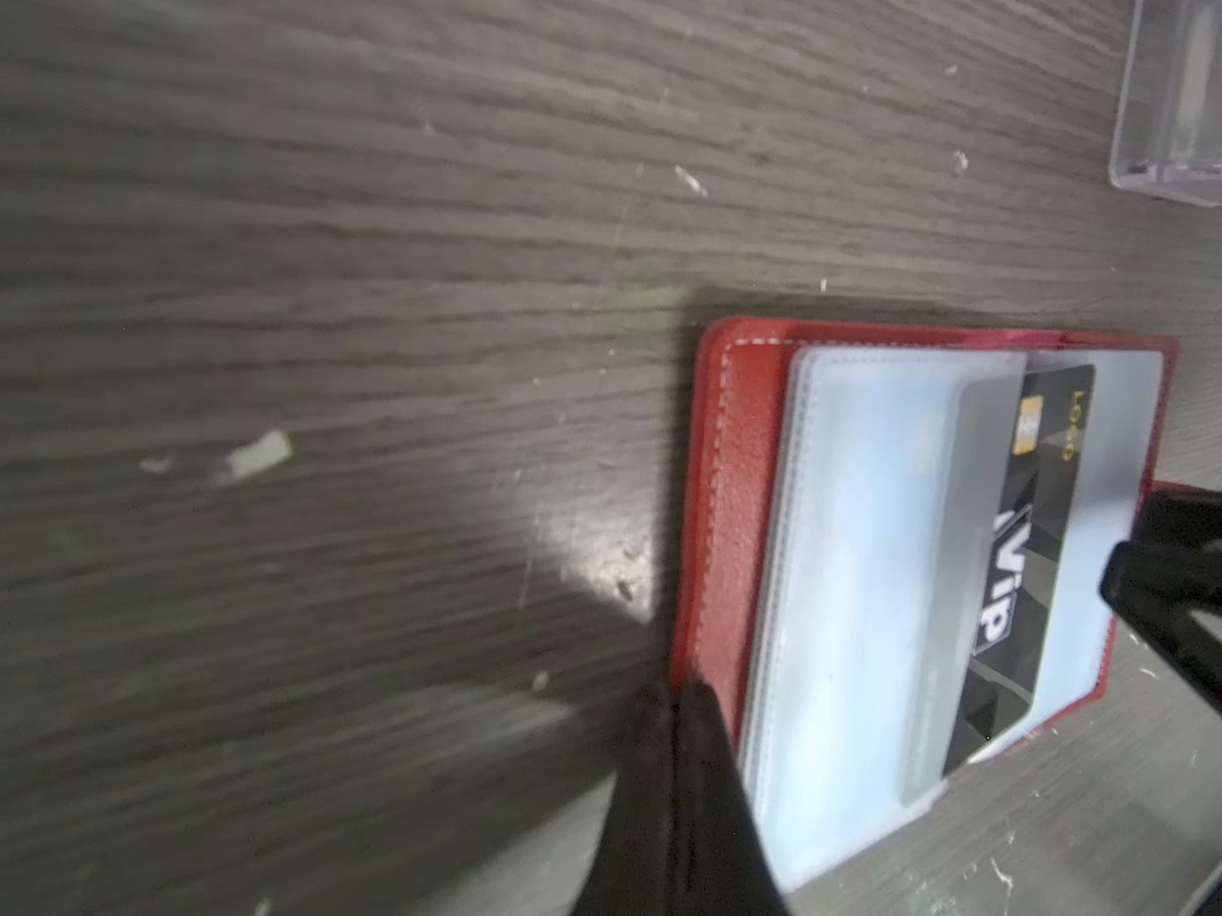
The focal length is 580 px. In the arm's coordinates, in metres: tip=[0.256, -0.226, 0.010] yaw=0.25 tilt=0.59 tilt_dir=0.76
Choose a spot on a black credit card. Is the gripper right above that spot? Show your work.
Black credit card: pixel (1029, 526)
Spot straight below the gripper: (649, 718)
Error right in the image ≈ 0.087 m
Error up in the image ≈ 0.017 m
Image right, in the arm's axes = (cos(yaw), sin(yaw)) = (cos(0.25), sin(0.25)) = (0.969, 0.247)
Image up, in the arm's axes = (-sin(yaw), cos(yaw)) = (-0.247, 0.969)
Move = error right * image right + error up * image up = 0.087 * (0.969, 0.247) + 0.017 * (-0.247, 0.969) = (0.080, 0.038) m
Goal = tip + move = (0.256, -0.226) + (0.080, 0.038) = (0.336, -0.188) m
Length of the move = sqrt(0.080^2 + 0.038^2) = 0.089 m
Lined up (within 0.02 m)? 0.089 >= 0.02, so no
